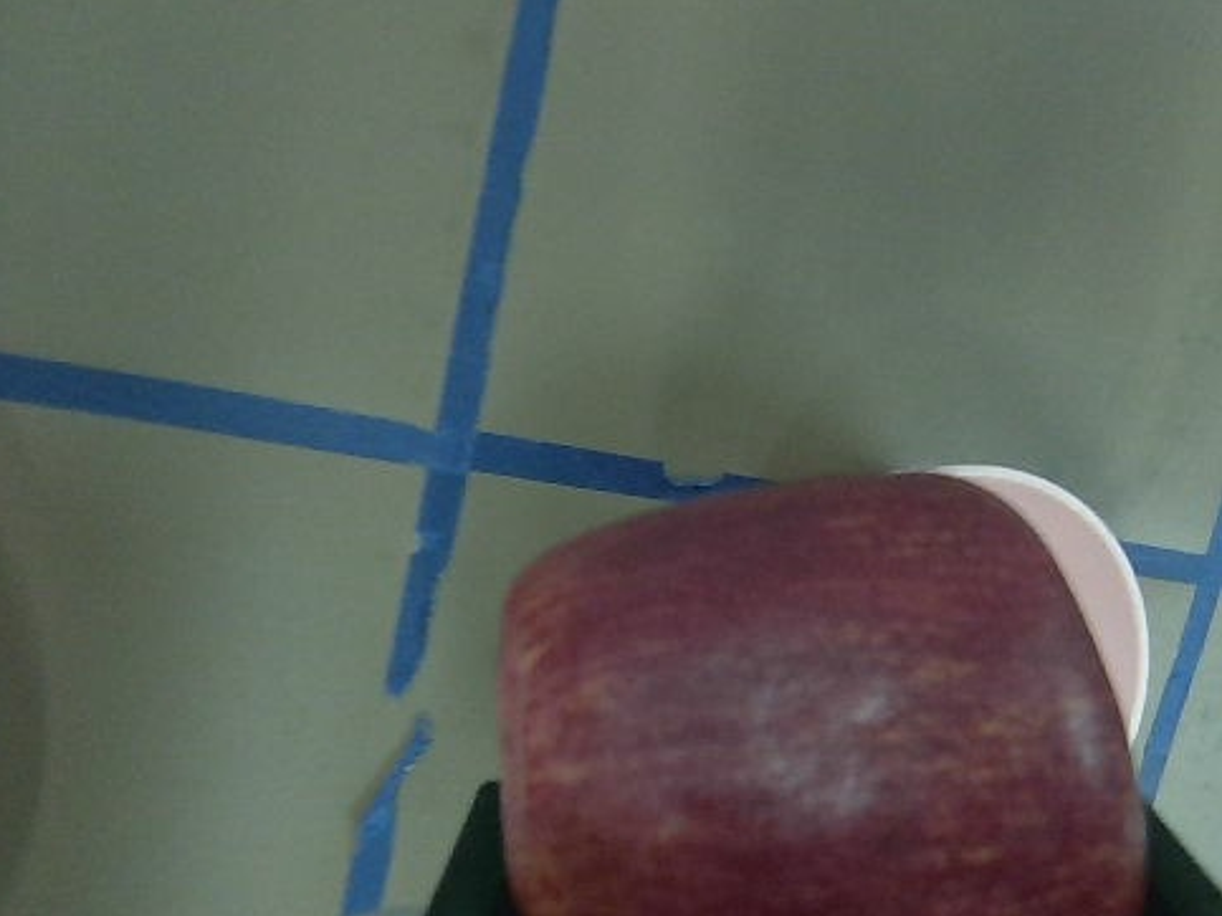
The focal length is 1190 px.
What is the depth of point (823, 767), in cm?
10.7
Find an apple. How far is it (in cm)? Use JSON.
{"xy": [826, 808], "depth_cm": 10.6}
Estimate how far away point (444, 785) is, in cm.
30.5
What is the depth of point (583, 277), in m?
0.288
